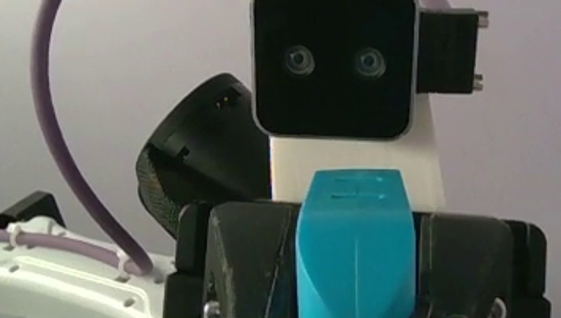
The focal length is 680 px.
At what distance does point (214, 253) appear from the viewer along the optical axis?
0.157 metres

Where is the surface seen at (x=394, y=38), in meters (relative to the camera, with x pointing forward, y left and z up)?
(0.168, -0.029, 0.030)

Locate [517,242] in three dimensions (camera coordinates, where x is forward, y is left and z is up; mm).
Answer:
(180, -64, -23)

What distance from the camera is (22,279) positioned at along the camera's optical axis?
1.328 feet

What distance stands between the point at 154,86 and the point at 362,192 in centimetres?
63.9

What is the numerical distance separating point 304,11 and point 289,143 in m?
0.036

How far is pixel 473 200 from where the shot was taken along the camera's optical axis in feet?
2.317

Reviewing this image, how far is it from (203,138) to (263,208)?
0.101 meters

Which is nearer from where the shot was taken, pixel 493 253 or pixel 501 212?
pixel 493 253

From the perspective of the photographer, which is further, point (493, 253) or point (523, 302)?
point (523, 302)

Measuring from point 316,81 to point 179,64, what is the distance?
550 millimetres

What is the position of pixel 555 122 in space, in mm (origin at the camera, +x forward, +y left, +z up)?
(673, -284, 37)

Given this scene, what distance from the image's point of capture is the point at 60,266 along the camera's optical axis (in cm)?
40.4

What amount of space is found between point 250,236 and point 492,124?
1.895ft

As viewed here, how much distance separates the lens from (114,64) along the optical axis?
71.7 centimetres

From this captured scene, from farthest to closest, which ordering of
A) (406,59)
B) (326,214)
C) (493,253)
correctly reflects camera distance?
(406,59), (493,253), (326,214)

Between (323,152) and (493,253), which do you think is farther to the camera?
(323,152)

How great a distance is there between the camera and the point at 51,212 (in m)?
0.460

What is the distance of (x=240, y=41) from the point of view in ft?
2.276

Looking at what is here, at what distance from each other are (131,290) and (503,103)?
0.448 m

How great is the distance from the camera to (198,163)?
0.854ft

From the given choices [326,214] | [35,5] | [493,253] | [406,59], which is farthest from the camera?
[35,5]

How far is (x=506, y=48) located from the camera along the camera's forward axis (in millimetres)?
657
